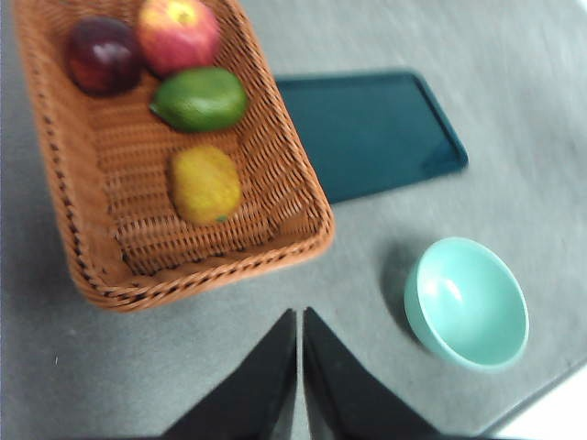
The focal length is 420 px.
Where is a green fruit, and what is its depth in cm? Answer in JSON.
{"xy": [199, 99], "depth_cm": 35.7}
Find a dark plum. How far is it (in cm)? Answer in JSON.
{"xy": [103, 56], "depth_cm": 33.5}
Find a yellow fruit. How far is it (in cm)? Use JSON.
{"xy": [204, 183], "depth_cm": 32.9}
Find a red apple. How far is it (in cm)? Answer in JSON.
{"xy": [178, 36], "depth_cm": 36.1}
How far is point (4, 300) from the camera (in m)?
0.294
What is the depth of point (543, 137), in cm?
62.8
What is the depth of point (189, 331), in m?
0.330
